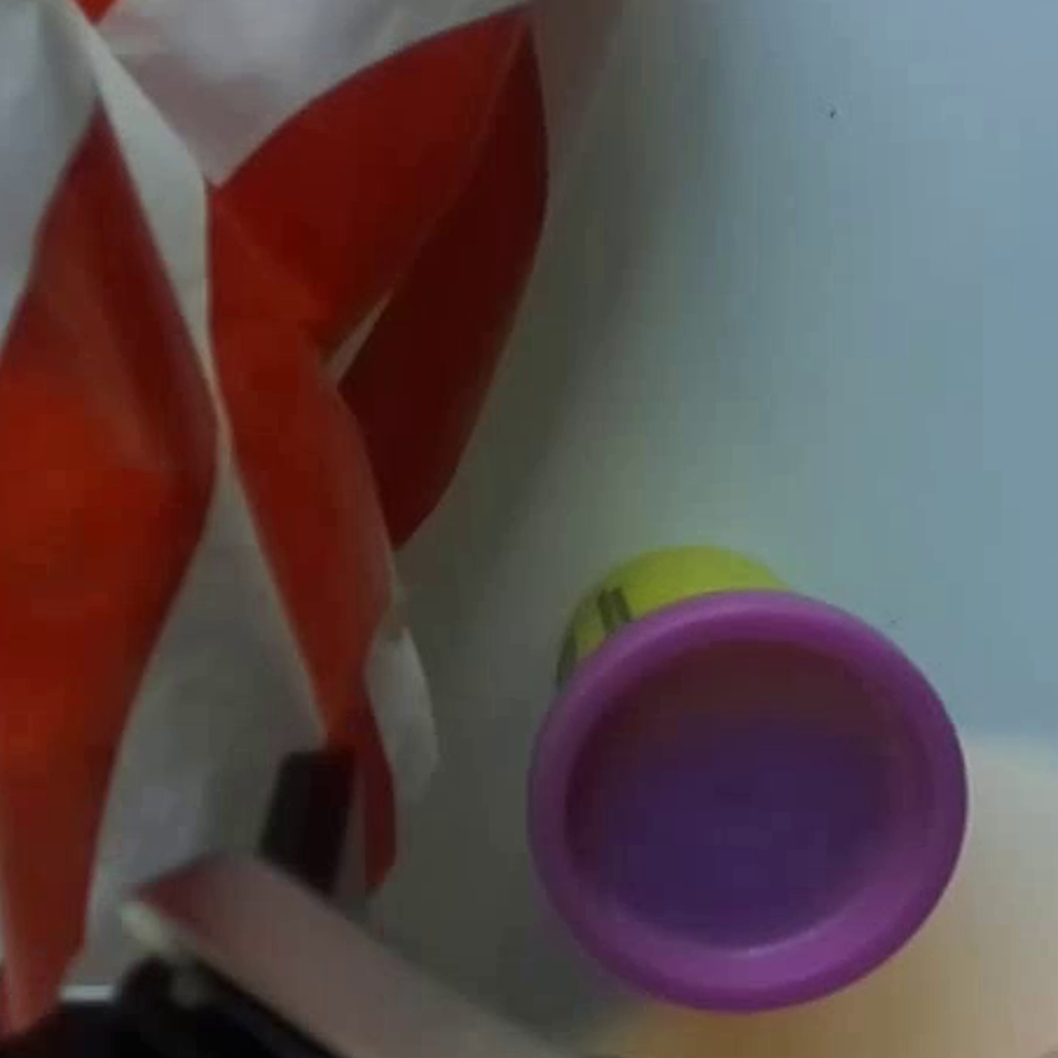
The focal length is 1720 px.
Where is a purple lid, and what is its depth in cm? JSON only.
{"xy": [752, 799], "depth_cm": 19.4}
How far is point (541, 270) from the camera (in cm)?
23.9
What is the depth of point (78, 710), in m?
0.153
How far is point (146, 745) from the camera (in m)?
0.159
